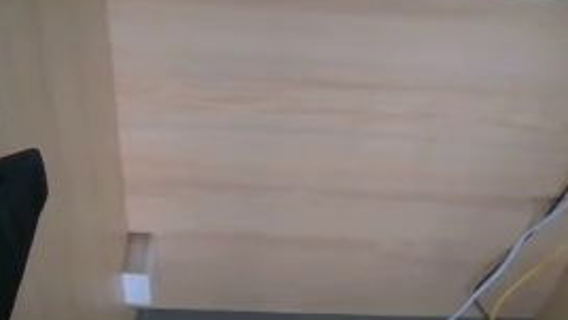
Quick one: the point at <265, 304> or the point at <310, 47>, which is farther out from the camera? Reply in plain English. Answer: The point at <265, 304>, by depth.
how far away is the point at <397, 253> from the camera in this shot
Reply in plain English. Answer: Maybe 113.9 centimeters.
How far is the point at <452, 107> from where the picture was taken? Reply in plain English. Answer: Looks like 93.3 centimeters.
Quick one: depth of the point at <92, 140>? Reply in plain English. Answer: Depth: 75.5 centimeters.
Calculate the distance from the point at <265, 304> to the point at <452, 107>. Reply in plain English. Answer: It comes to 50.5 centimeters.
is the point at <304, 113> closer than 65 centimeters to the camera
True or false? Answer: false
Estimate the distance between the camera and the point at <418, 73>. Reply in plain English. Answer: The camera is 89.2 centimeters from the point at <418, 73>.
